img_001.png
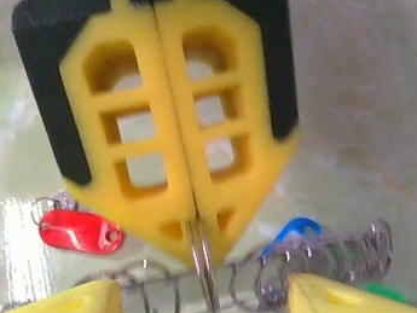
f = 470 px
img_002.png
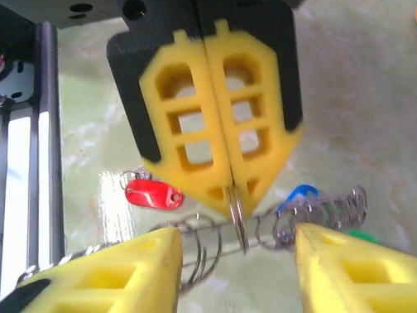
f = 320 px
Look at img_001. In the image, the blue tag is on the right.
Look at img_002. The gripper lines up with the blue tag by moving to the right.
